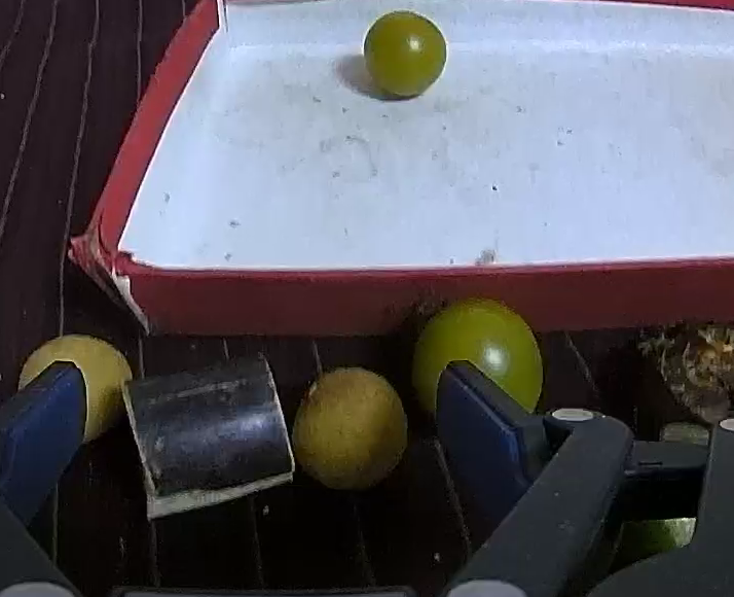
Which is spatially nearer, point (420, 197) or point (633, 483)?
point (633, 483)

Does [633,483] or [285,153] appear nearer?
[633,483]

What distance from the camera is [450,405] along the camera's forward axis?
0.440ft

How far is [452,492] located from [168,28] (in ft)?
0.935

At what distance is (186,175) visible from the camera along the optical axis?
0.862 feet

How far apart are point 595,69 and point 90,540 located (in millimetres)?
275

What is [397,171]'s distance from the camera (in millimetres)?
270

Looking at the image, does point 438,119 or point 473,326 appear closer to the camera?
point 473,326

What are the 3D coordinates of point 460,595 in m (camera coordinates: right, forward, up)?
(0.009, 0.066, -0.027)

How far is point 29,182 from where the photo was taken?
268mm

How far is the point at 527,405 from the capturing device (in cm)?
18.1

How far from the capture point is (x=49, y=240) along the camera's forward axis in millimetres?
244

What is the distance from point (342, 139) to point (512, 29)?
11.0cm

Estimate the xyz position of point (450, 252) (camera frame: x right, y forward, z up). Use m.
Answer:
(0.026, 0.240, 0.014)

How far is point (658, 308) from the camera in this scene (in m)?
0.201

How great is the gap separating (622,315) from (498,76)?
0.152 metres

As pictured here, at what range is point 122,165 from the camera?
0.221m

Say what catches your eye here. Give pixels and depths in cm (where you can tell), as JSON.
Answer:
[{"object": "red tray", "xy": [580, 294], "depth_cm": 19.5}, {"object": "green fruit", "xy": [482, 346]}, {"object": "round yellow fruit", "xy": [354, 428], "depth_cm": 17.1}, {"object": "small green ball", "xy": [405, 55], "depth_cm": 28.9}]
